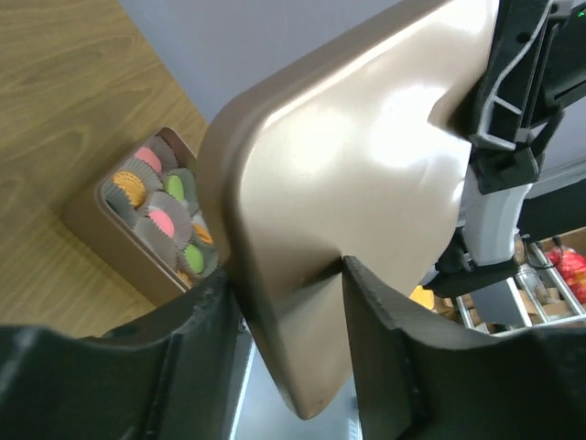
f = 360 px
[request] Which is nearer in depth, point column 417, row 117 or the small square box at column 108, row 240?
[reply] Point column 417, row 117, it seems.
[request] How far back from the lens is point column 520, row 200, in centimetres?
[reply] Roughly 42.7 centimetres from the viewpoint.
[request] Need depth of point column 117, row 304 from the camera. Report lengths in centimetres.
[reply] The depth is 38.5 centimetres.
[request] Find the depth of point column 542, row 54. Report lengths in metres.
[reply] Its depth is about 0.255 metres.
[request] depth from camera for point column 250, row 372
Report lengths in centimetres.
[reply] Around 52.8 centimetres.
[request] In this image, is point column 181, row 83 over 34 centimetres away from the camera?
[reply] yes
